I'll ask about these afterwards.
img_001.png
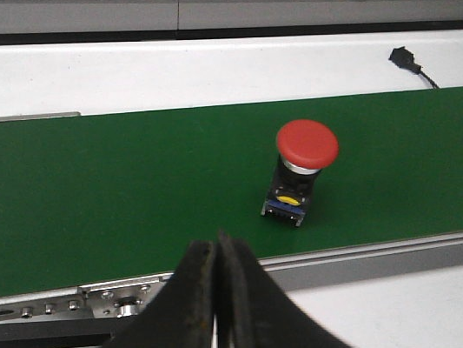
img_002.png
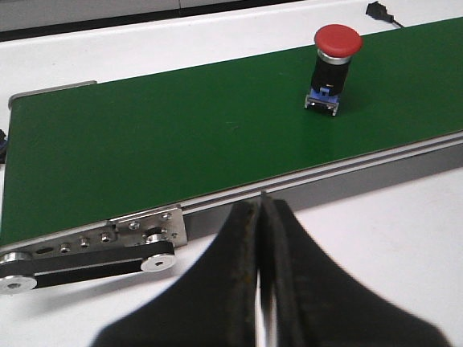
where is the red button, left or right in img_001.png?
right
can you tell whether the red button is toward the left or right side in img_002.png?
right
